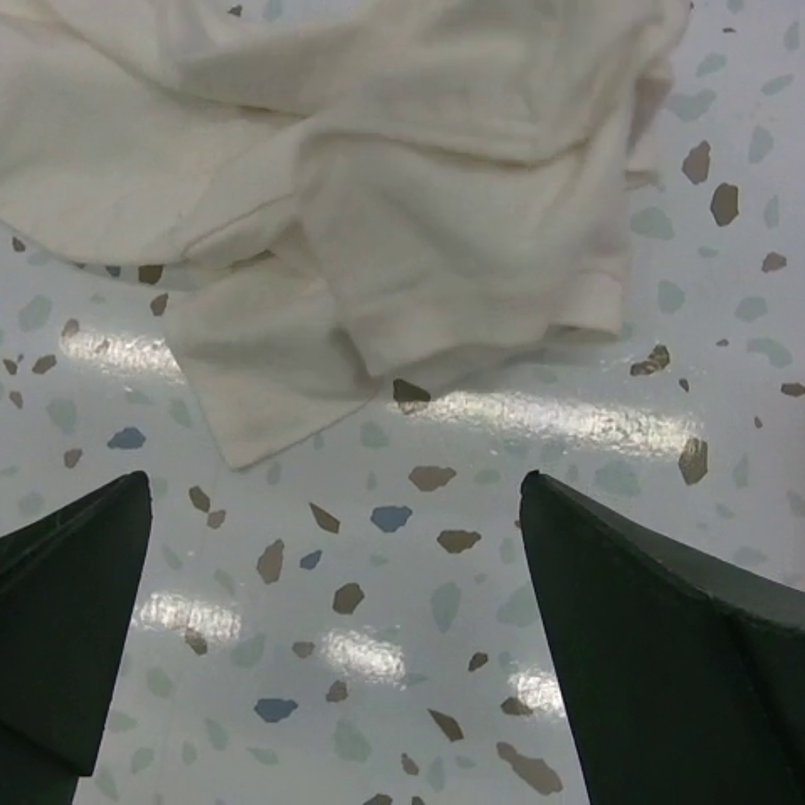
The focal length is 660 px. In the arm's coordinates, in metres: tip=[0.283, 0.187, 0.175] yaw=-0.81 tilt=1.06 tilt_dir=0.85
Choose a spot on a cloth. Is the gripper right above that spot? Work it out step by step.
Cloth: at (185, 153)
Where the gripper would land: (390, 512)
Offset right in the picture ≈ -0.102 m
Offset up in the picture ≈ 0.183 m
Picture right, in the arm's axes = (cos(yaw), sin(yaw)) = (cos(-0.81), sin(-0.81)) = (0.689, -0.724)
Picture up, in the arm's axes = (-sin(yaw), cos(yaw)) = (0.724, 0.689)
Move = offset right × picture right + offset up × picture up = -0.102 × (0.689, -0.724) + 0.183 × (0.724, 0.689) = (0.062, 0.200) m
Goal = tip + move = (0.283, 0.187) + (0.062, 0.200) = (0.345, 0.387) m
Length of the move = √(0.062² + 0.200²) = 0.209 m
Lined up (within 0.02 m)? 0.209 ≥ 0.02, so no
